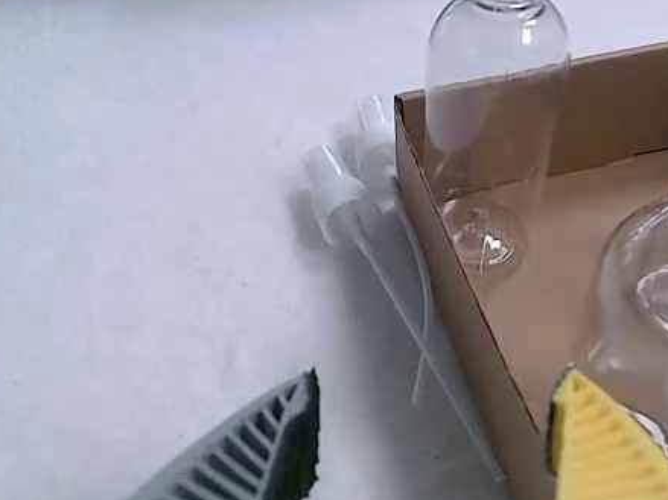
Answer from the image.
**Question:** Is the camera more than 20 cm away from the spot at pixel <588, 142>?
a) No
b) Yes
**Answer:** b

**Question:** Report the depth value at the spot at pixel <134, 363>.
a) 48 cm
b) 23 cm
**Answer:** b

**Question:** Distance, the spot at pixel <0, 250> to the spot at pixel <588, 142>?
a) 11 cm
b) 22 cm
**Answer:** b

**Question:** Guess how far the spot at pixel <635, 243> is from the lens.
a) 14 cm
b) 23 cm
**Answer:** a

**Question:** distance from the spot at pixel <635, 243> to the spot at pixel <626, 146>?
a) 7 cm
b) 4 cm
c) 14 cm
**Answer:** c

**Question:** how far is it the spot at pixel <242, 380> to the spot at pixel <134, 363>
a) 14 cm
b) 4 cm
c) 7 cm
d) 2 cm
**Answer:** b

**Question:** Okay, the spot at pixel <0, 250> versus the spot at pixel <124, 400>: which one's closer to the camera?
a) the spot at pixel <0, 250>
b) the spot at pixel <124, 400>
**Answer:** b

